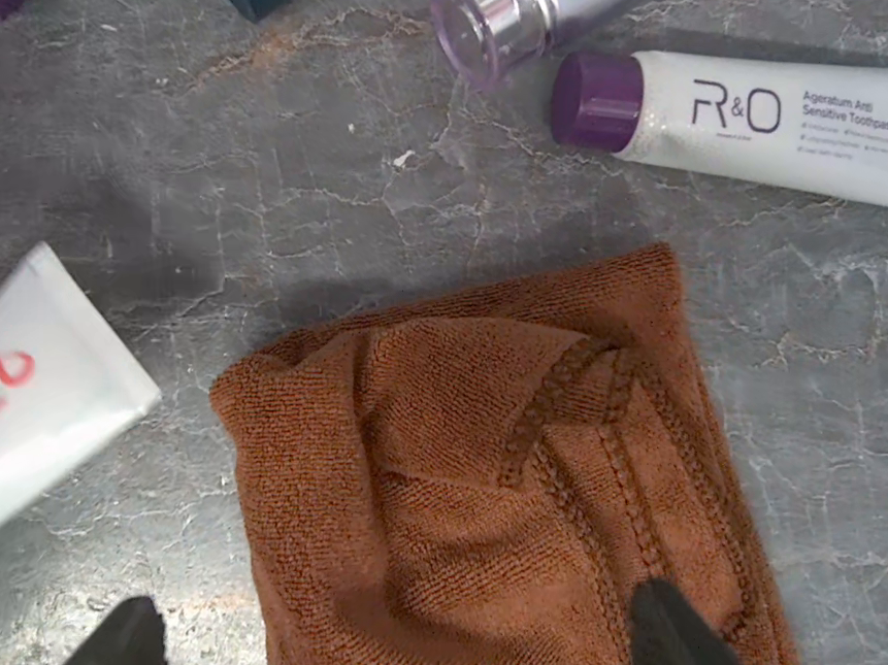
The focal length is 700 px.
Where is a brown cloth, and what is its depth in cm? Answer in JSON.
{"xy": [485, 455], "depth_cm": 17.7}
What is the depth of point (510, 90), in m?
0.23
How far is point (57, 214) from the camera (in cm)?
22.8
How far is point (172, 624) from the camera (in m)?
0.22
